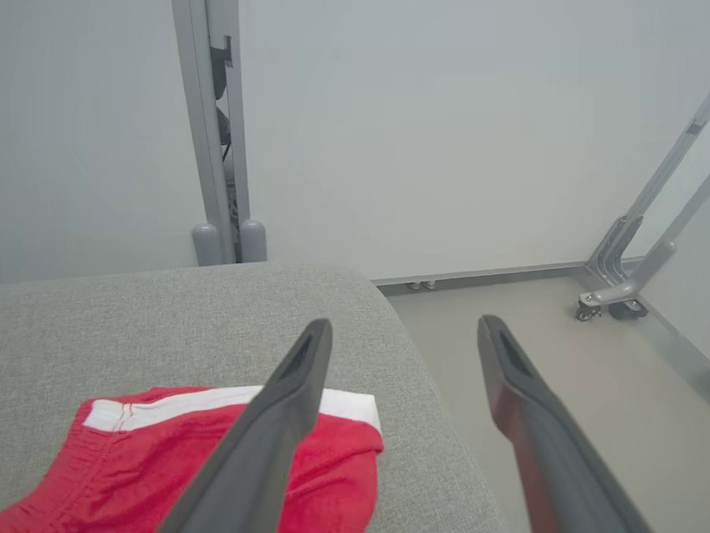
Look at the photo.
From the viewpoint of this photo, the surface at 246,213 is 65.5 cm away.
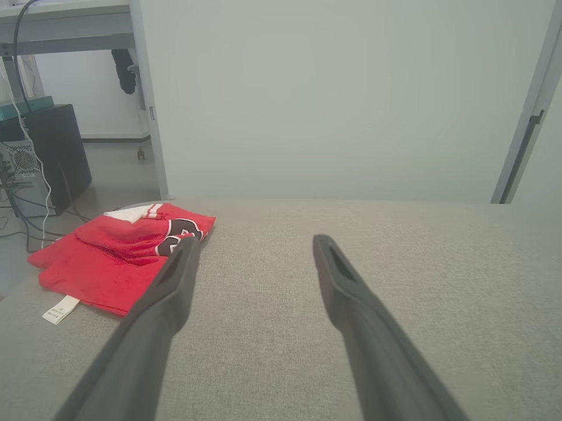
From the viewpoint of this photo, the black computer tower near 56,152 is 125.6 cm away.
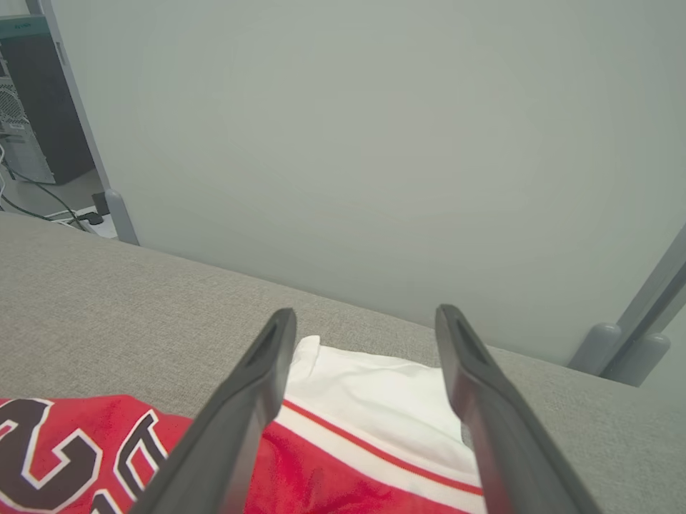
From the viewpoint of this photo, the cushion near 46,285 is 30.9 cm away.
